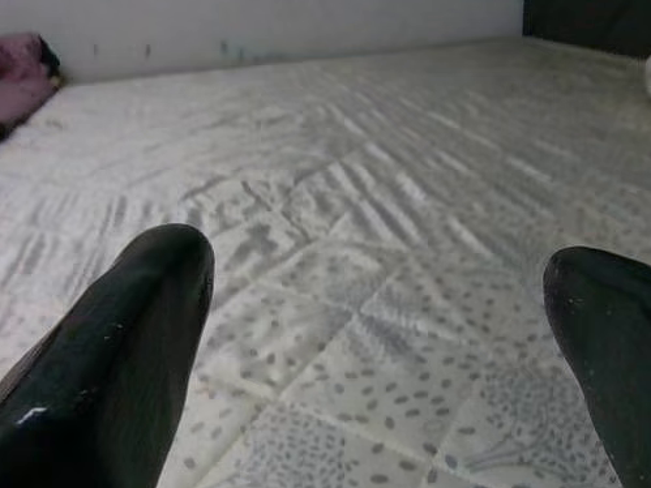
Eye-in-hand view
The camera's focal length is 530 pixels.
Along the viewing direction, how far away is the point at [455, 354]? Answer: approximately 33.9 centimetres
Measure the straight-line distance from the point at [455, 354] to the point at [358, 174]. Answer: approximately 33.9 centimetres
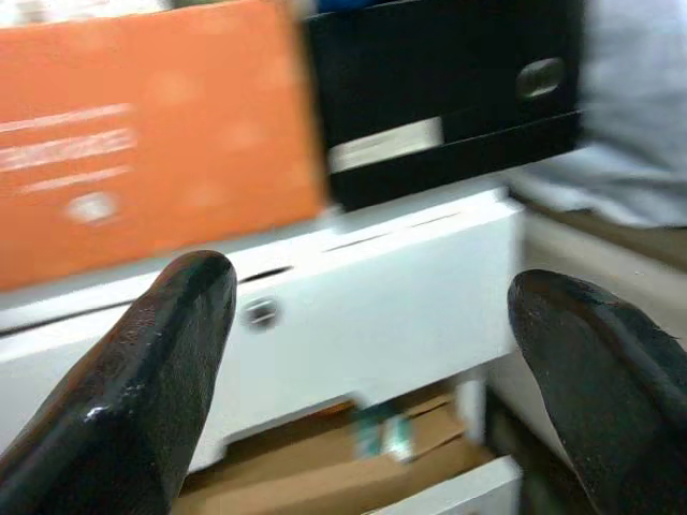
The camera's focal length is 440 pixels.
Along the viewing direction, how far away is the point at [295, 235]? Answer: approximately 30.4 centimetres
Measure the straight-line distance from the point at [353, 101] to the point at [186, 340]. Answer: approximately 22.4 centimetres
